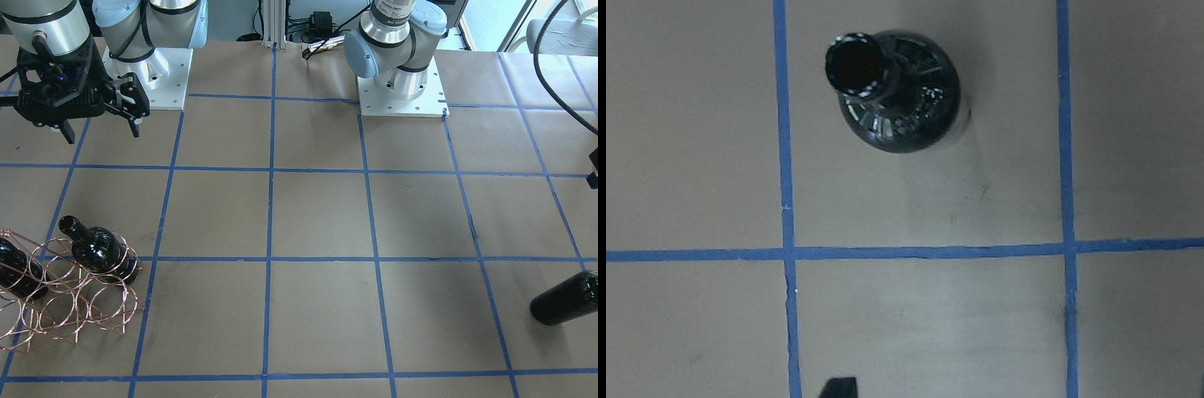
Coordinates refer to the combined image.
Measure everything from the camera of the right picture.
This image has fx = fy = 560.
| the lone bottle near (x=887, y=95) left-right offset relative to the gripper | 2 inches to the left |
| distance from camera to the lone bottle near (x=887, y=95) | 9 inches |
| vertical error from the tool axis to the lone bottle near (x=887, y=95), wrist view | 3 inches up |
